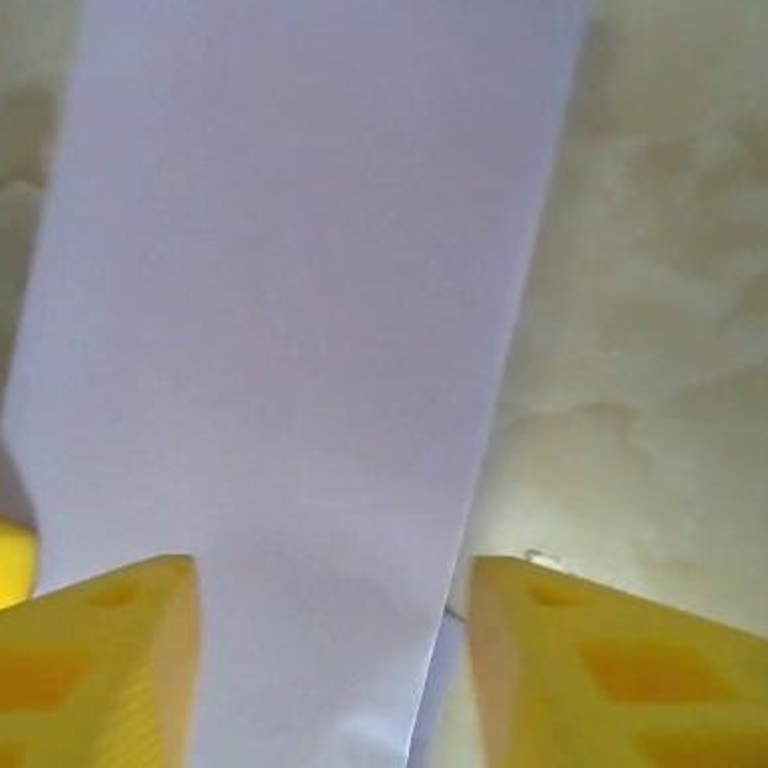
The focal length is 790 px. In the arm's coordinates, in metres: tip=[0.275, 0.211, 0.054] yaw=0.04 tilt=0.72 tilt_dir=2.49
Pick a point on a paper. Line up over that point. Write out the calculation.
Paper: at (304, 156)
Going straight down, the gripper lands at: (485, 506)
Error right in the picture ≈ -0.034 m
Error up in the picture ≈ 0.061 m
Picture right, in the arm's axes = (cos(yaw), sin(yaw)) = (cos(0.04), sin(0.04)) = (0.999, 0.040)
Picture up, in the arm's axes = (-sin(yaw), cos(yaw)) = (-0.040, 0.999)
Move = error right * picture right + error up * picture up = -0.034 * (0.999, 0.040) + 0.061 * (-0.040, 0.999) = (-0.036, 0.060) m
Goal = tip + move = (0.275, 0.211) + (-0.036, 0.060) = (0.239, 0.271) m
Distance to move = sqrt((-0.036)^2 + 0.060^2) = 0.070 m
Already lined up (within 0.02 m)? 0.070 >= 0.02, so no
